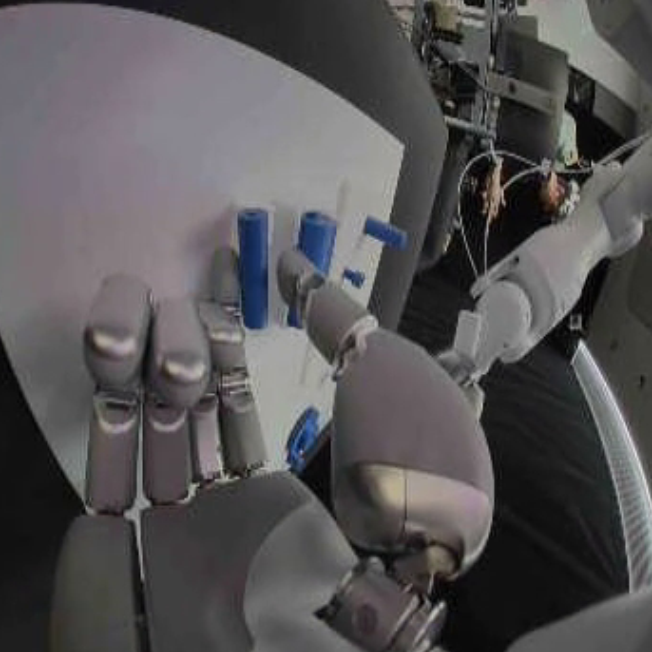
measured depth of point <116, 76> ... 51 mm
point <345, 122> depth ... 172 mm
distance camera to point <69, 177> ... 50 mm
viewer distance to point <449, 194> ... 1226 mm
